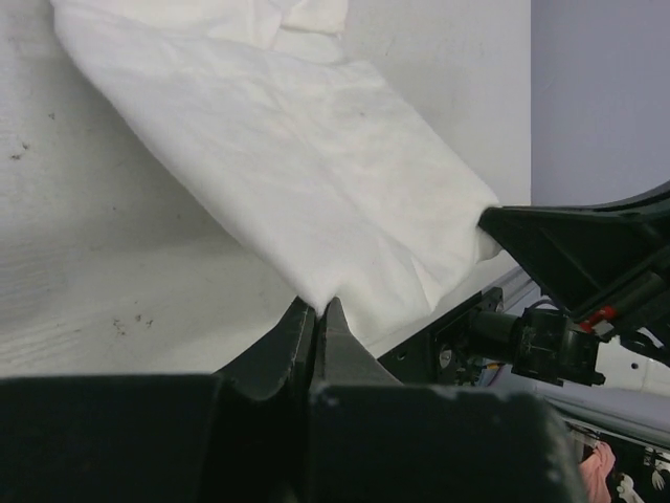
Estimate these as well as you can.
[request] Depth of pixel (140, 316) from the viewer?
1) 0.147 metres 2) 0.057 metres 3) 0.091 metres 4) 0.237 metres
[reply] 4
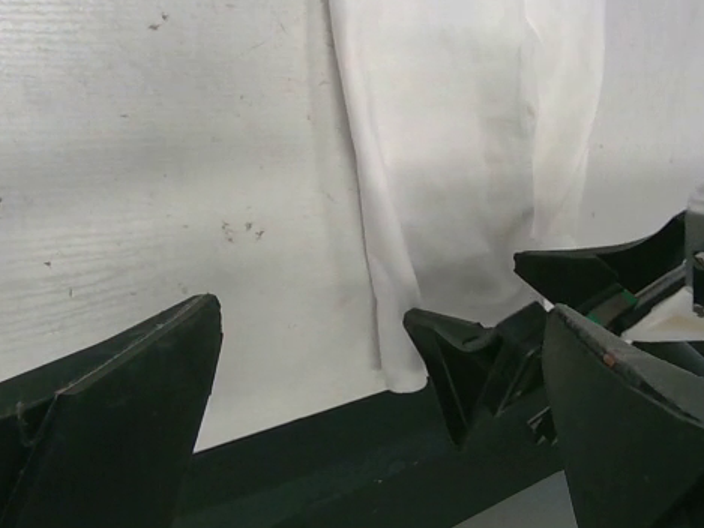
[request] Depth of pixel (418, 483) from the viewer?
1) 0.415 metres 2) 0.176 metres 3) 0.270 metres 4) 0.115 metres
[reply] 1
